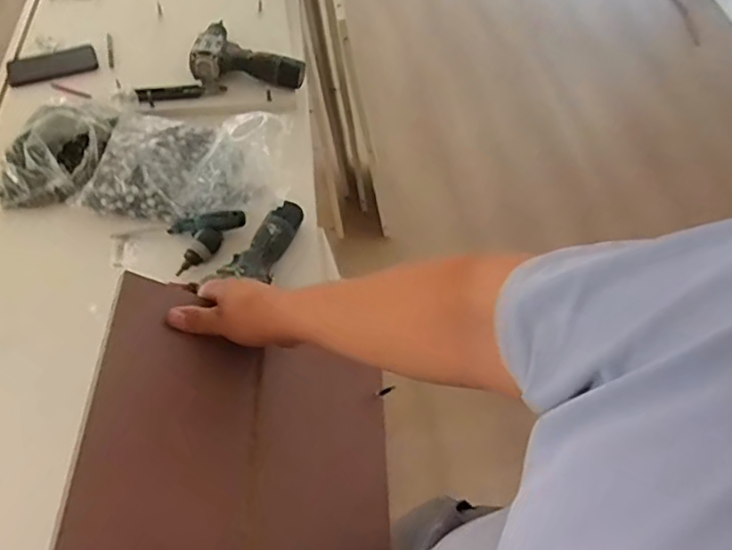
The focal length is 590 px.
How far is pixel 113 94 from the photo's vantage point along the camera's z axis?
103.1 cm

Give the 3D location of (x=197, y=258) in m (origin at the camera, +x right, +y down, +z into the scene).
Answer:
(-0.253, -0.025, 0.875)

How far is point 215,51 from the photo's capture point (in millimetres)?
1079

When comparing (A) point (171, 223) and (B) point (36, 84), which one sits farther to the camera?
(B) point (36, 84)

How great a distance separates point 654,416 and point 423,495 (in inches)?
52.29

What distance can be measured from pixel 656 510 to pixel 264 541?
23.15 inches

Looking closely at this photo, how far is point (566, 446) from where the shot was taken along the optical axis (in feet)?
0.89

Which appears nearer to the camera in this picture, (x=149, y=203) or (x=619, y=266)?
(x=619, y=266)

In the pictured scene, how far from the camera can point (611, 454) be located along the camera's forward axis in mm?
249

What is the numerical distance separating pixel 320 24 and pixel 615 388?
144.1cm

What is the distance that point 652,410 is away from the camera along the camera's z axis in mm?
240

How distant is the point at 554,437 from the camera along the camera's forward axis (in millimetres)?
283

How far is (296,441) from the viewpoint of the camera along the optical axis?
0.74 m

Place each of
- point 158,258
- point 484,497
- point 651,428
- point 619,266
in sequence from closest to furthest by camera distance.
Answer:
1. point 651,428
2. point 619,266
3. point 158,258
4. point 484,497

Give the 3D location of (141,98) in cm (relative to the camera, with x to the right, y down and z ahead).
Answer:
(-40.9, -32.1, 105.6)

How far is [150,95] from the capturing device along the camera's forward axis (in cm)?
106.6

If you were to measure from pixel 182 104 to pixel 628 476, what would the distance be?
3.367 ft

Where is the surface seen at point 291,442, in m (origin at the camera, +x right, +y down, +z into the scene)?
(-0.094, 0.210, 0.743)

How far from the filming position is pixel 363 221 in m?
1.91

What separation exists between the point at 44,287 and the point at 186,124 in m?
0.37

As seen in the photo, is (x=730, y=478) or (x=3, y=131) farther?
(x=3, y=131)

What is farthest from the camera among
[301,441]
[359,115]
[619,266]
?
[359,115]

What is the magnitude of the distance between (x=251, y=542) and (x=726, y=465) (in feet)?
2.03
